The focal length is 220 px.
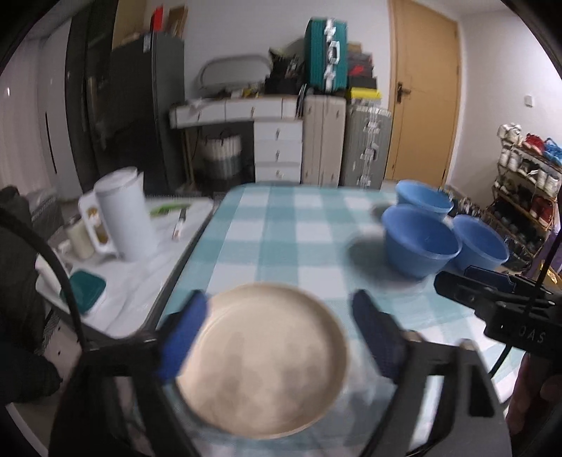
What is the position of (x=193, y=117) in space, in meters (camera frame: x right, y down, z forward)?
(-0.625, -0.846, 1.331)

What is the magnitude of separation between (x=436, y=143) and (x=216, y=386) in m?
2.642

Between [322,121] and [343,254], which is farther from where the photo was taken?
[322,121]

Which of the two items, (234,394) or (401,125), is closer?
(234,394)

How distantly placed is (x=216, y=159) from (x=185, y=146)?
410mm

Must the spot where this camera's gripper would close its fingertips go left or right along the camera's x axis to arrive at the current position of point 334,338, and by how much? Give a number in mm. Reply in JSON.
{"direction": "right", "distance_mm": 66}

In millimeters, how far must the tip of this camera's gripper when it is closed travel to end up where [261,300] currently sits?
161

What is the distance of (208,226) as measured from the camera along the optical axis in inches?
19.08

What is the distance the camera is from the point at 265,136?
1.434 meters

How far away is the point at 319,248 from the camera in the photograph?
0.425m

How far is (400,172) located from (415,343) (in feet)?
7.865

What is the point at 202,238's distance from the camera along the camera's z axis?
44.5 centimetres

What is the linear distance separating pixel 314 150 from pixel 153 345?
5.143ft

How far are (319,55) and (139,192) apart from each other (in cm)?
143.2

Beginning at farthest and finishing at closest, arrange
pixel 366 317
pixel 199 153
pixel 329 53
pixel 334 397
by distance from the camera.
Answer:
1. pixel 199 153
2. pixel 329 53
3. pixel 334 397
4. pixel 366 317

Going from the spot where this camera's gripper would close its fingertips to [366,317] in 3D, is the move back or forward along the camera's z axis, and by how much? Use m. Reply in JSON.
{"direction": "back", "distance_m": 0.046}

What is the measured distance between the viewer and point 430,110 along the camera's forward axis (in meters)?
1.551

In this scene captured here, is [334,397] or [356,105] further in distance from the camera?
[356,105]

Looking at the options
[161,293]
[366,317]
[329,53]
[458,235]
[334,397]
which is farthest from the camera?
[329,53]

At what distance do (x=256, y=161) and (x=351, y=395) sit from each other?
1.551m

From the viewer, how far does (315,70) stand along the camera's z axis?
116.5cm

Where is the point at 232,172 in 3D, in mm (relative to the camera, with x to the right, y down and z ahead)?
(-369, -479, 1623)

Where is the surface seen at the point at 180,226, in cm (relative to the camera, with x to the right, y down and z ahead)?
(-30.9, -2.2, 62.4)

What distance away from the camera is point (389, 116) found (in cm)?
125.3

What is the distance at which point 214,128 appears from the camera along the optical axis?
1.788m

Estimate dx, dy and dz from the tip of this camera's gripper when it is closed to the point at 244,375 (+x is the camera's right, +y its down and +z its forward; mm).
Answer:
(-40, 134, 85)

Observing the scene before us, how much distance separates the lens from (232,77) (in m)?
1.482
